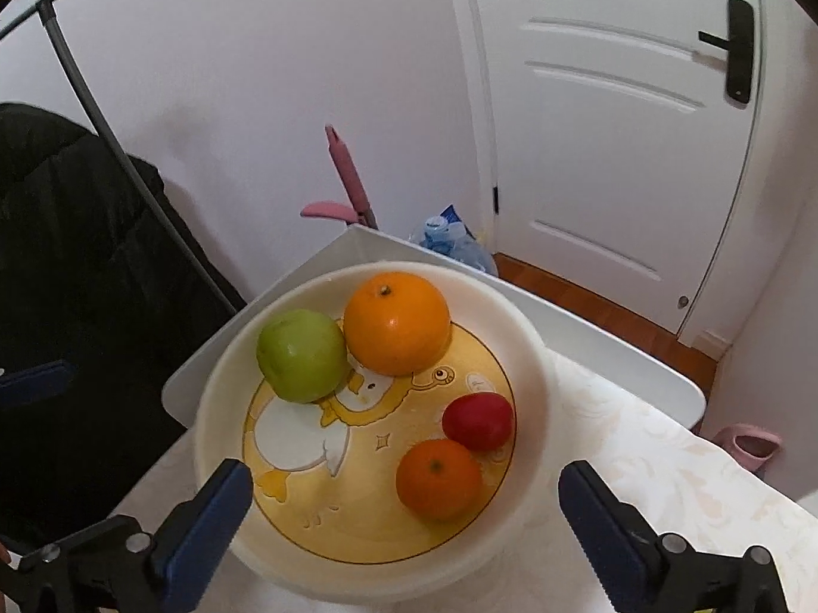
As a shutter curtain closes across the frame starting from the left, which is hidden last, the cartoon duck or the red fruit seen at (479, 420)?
the red fruit
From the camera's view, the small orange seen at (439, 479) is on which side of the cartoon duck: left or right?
right
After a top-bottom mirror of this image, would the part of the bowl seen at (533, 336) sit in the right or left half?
right
